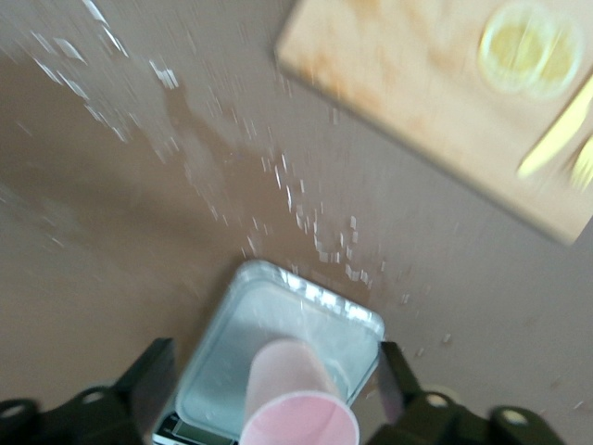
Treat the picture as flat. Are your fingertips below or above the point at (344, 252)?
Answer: Below.
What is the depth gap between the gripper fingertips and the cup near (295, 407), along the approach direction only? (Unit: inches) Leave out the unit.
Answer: 2.5
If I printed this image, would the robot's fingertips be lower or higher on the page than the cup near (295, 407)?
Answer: Higher.
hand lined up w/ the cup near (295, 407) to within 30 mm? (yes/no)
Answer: No.
